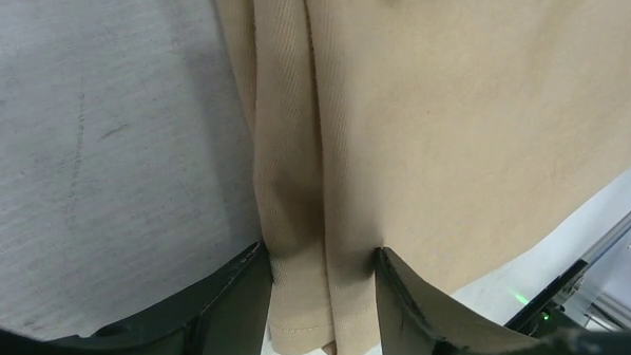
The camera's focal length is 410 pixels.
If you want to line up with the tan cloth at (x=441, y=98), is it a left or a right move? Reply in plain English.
It's right for the tan cloth.
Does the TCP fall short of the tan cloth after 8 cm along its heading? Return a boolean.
False
